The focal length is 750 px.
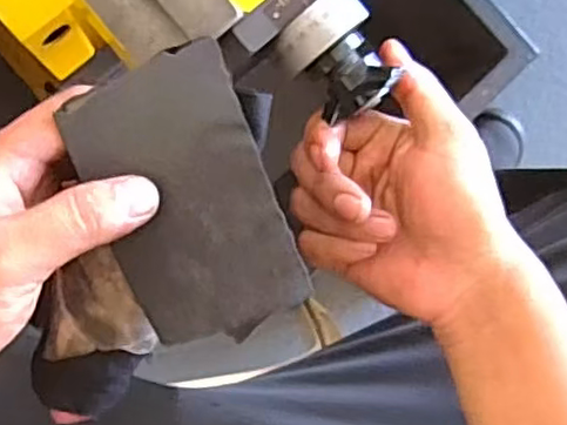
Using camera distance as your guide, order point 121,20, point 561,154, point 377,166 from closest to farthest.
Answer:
point 121,20 < point 377,166 < point 561,154

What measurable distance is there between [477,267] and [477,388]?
0.061 meters

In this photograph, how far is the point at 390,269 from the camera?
386mm

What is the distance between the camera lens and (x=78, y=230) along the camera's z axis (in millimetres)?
271

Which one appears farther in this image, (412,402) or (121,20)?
(412,402)

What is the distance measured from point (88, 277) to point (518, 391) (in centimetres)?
20.9

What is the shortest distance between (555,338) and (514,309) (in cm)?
2.4

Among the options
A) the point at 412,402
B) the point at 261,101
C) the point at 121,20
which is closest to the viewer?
the point at 261,101

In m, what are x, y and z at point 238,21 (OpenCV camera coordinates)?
(-0.021, -0.088, 0.346)

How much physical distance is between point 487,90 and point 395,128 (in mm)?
546

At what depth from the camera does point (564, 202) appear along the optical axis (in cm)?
52.0

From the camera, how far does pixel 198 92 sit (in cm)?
28.6

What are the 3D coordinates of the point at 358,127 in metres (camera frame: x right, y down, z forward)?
(0.039, -0.044, 0.392)

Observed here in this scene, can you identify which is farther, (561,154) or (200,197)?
(561,154)

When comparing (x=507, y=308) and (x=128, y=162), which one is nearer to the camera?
(x=128, y=162)

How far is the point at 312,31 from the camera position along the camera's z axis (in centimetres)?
35.0

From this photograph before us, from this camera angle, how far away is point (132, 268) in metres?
0.309

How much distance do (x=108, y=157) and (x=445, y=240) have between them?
0.541 feet

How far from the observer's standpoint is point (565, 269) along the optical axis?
48.4cm

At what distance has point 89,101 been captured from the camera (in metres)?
0.290

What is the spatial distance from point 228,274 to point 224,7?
0.126 metres

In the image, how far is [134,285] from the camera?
31.1 centimetres

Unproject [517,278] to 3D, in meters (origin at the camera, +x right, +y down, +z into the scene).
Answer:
(0.112, 0.032, 0.361)
